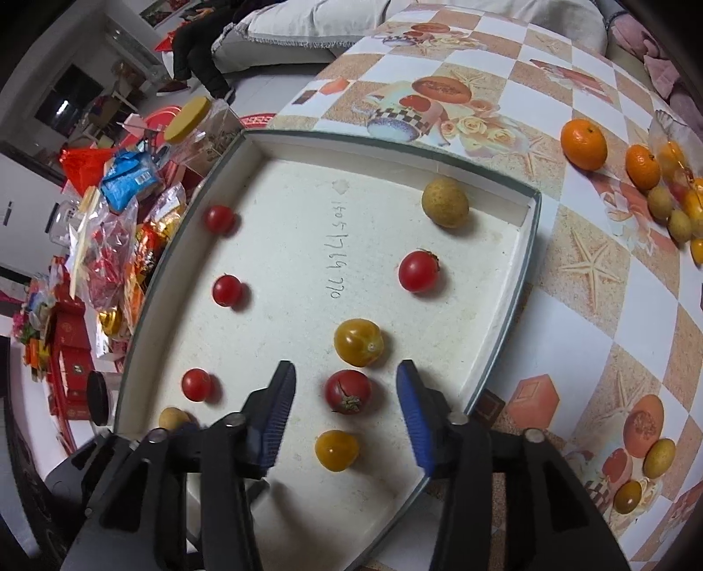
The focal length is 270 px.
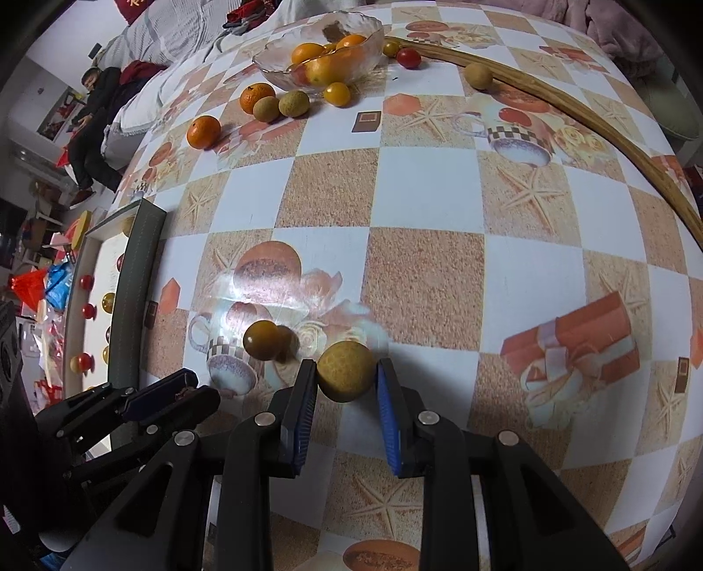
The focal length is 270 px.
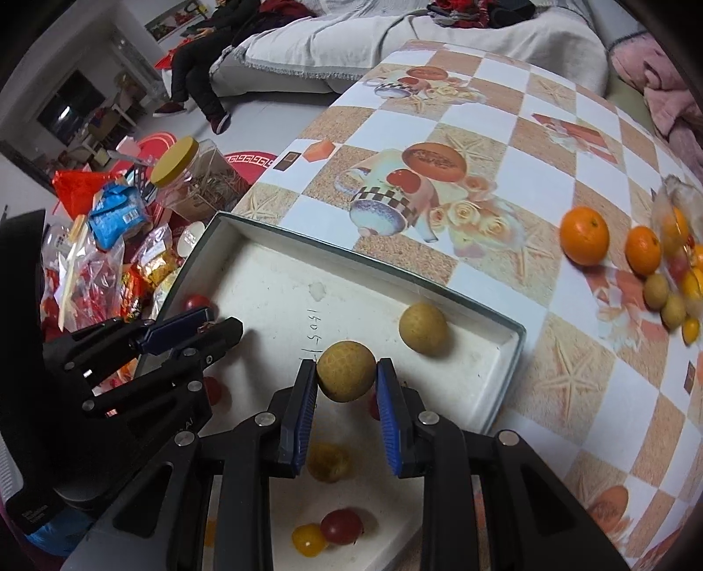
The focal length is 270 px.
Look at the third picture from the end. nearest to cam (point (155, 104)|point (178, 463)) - point (178, 463)
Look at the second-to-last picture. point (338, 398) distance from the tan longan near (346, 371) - 1.5 centimeters
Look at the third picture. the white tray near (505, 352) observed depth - 11.9 centimeters
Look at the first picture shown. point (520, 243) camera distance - 12.1 centimeters
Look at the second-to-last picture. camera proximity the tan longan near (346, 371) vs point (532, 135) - the tan longan near (346, 371)
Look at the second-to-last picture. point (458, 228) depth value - 13.7 centimeters
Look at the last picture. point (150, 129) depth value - 210.3 centimeters
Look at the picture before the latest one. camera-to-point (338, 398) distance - 11.2 centimeters
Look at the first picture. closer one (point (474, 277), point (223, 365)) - point (474, 277)
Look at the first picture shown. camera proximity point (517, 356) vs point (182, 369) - point (517, 356)
